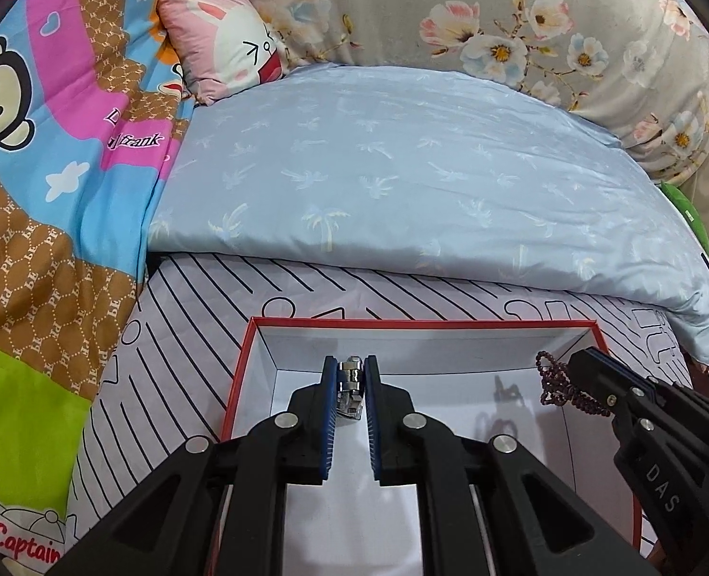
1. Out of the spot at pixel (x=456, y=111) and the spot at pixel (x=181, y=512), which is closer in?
spot at pixel (x=181, y=512)
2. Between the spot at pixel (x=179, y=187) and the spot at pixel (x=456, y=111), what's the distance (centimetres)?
54.1
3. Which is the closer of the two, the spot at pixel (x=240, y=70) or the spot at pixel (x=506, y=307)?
spot at pixel (x=506, y=307)
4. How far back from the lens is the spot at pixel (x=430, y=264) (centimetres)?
23.7
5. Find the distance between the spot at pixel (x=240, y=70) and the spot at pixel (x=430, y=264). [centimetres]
68.0
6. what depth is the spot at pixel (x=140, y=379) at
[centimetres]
17.9
